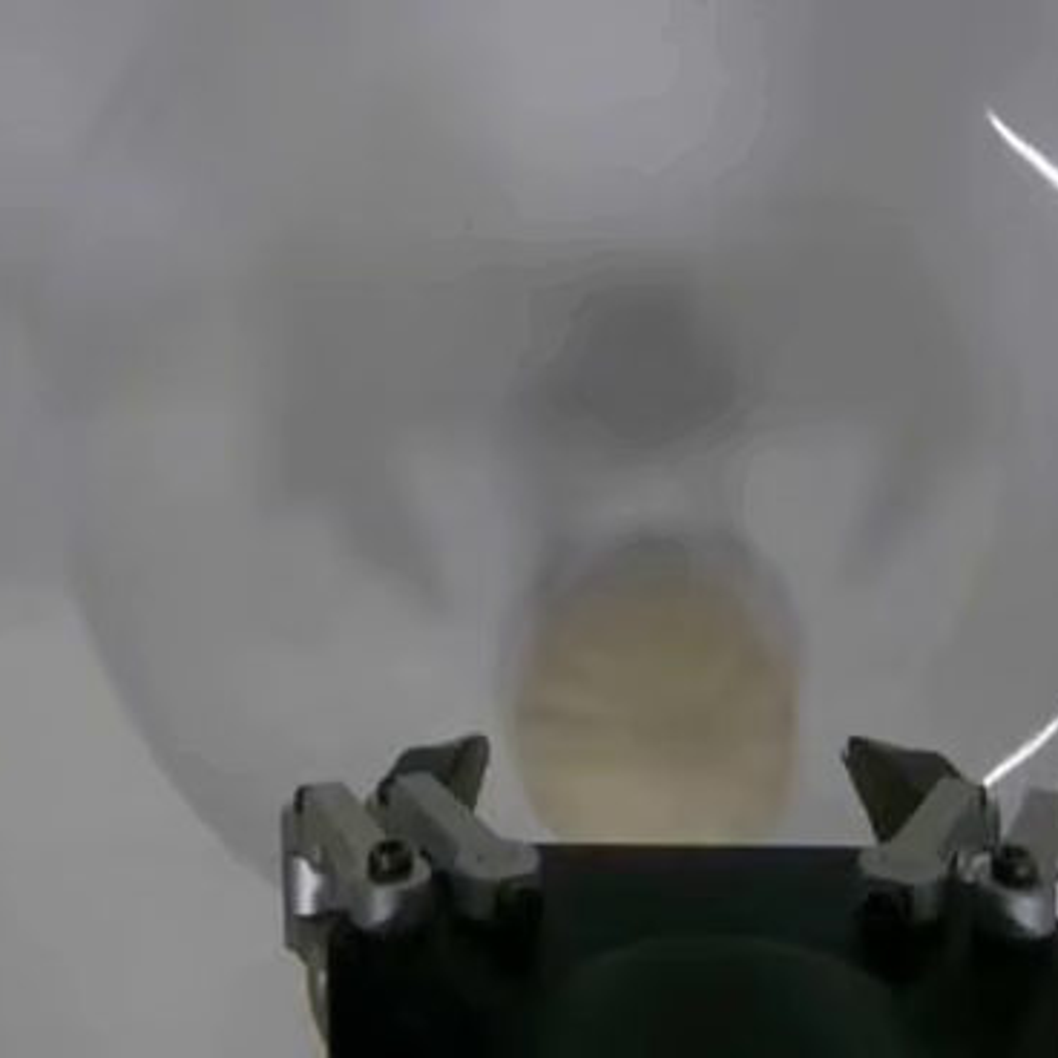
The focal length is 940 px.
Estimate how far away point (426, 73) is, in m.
0.256
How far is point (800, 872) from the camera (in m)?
0.157
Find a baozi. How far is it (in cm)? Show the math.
Position in the image: (659, 685)
Opposite edges: (518, 692), (792, 692)
Span in the image = 792 - 518 = 274 px
Real span ≈ 8.1 cm
Depth = focal length · real span / span in the image = 940 · 8.1 / 274 = 27.8 cm
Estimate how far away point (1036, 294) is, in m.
0.287
